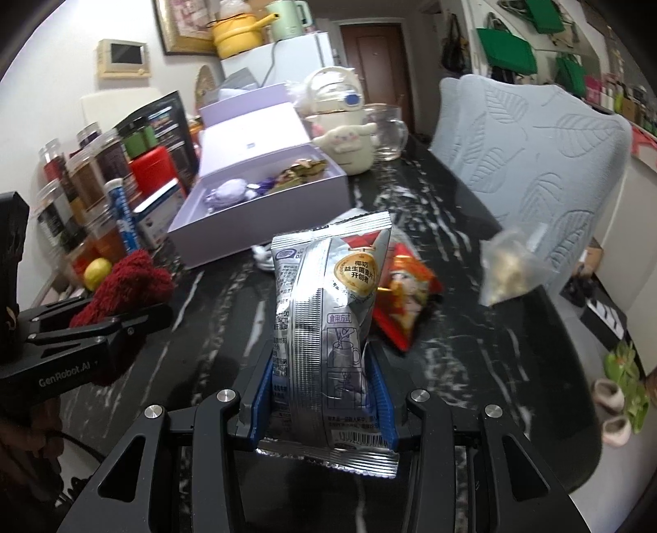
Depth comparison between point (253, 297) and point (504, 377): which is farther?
point (253, 297)
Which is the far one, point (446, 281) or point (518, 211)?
point (518, 211)
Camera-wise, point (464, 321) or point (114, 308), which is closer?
point (114, 308)
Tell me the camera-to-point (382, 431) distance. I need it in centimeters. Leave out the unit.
7.5
